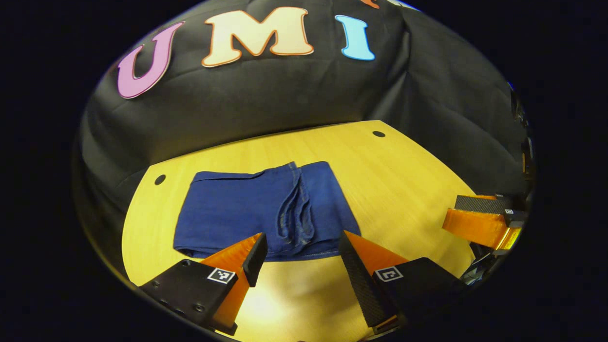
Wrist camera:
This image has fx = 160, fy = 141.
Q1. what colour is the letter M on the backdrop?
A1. The M is a pale cream-yellow with an orange edge.

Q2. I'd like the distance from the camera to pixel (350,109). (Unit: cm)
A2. 52 centimetres

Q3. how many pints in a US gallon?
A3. 8 US pints

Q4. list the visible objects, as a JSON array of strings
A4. ["folded dark blue fabric", "wooden table", "black cloth backdrop", "colourful letters", "black and orange gripper fingers", "square black and white tags"]

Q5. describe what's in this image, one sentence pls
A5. A fisheye view from a gripper shows dark blue folded fabric on a light wooden table, with black cloth and colourful letters behind it.

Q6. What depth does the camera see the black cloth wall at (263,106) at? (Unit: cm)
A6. 42 centimetres

